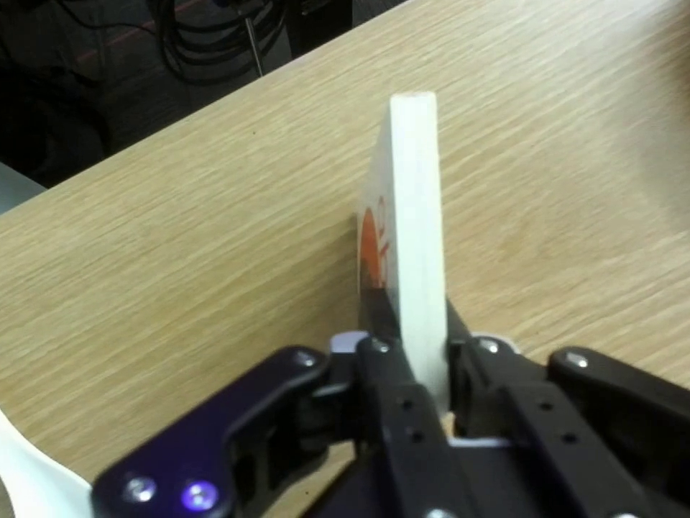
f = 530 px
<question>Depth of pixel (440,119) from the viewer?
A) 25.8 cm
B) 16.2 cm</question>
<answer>A</answer>
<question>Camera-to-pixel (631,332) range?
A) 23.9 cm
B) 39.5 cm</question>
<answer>A</answer>
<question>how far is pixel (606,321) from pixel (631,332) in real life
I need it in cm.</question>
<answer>1.1 cm</answer>
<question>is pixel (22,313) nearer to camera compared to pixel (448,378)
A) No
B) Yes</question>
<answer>A</answer>
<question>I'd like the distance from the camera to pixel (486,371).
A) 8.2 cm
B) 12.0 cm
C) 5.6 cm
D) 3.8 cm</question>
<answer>B</answer>
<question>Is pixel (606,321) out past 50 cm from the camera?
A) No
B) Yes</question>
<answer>A</answer>
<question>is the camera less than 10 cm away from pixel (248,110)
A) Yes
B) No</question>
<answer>B</answer>
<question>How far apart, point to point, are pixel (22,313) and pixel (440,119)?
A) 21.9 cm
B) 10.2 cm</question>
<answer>A</answer>
